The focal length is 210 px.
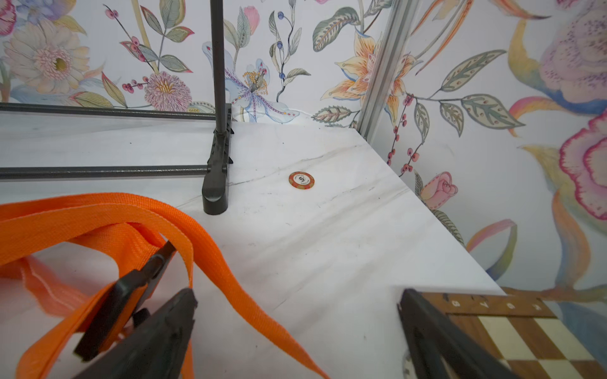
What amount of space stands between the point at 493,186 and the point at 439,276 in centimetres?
15.5

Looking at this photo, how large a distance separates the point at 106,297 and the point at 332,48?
51.6cm

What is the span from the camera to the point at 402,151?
0.446 metres

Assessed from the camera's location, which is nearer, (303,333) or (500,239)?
(303,333)

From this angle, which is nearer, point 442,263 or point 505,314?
point 505,314

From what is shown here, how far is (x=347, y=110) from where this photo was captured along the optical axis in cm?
54.7

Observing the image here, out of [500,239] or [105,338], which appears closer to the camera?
[105,338]

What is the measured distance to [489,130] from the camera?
0.950 feet

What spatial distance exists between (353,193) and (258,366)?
0.231 meters

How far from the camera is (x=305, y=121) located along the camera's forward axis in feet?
1.784

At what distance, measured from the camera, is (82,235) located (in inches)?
6.31

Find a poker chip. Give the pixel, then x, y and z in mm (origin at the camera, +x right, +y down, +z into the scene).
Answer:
(301,180), at (8, -2, 325)

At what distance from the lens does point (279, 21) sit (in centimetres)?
42.7

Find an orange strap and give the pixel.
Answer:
(218, 269)

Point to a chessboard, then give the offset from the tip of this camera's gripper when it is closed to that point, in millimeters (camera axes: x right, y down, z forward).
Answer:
(525, 334), offset (166, 53, 59)

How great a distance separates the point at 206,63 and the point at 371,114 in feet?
1.289

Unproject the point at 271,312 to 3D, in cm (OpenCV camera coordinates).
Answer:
(-2.1, 10.1, 17.5)

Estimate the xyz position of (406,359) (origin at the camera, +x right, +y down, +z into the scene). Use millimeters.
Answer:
(84, 127, 161)

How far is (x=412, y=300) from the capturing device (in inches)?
3.46

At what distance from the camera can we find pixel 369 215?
28.4 cm
